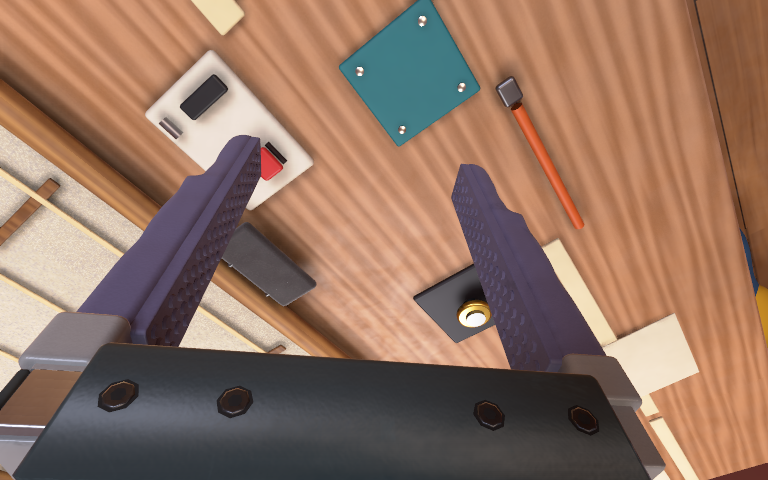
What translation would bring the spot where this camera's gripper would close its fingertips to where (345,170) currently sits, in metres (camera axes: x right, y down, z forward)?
(-0.033, -0.047, 0.272)

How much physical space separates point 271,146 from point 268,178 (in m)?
0.033

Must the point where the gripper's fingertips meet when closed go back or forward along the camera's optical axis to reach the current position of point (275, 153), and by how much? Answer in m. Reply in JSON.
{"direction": "forward", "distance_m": 0.239}

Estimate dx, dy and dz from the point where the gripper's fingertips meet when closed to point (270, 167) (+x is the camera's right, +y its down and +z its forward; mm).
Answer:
(-105, -44, 236)

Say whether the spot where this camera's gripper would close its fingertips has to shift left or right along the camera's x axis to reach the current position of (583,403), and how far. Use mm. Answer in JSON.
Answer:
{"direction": "right", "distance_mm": 42}

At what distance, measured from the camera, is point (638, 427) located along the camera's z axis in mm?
74

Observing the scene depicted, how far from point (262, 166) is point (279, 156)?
20 mm

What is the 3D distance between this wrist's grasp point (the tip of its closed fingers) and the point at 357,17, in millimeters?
251

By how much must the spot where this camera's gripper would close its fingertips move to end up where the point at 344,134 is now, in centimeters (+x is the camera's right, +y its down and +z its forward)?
(-3.2, -8.0, 24.8)

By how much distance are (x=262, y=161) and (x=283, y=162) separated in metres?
0.022

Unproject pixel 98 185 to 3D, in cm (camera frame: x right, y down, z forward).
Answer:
(-28.4, -5.4, 39.4)

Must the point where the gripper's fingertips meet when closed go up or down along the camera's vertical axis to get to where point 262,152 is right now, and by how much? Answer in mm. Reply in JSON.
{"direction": "up", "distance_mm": 57}

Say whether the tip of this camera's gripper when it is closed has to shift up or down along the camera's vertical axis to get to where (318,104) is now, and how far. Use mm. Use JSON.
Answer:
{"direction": "up", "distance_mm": 105}

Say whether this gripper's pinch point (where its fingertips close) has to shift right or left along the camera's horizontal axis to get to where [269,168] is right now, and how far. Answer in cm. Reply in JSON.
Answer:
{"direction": "left", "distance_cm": 10.7}

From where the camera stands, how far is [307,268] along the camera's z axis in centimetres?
51.5

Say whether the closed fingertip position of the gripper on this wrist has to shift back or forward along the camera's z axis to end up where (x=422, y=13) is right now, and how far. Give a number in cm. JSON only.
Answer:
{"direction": "forward", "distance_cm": 18.1}

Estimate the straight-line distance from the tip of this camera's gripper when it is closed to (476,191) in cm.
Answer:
4.9

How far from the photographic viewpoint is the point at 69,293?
0.502 metres

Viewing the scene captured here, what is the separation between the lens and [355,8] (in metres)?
0.348

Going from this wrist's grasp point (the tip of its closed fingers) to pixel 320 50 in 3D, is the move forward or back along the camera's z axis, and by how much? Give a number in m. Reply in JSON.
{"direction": "forward", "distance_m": 0.201}
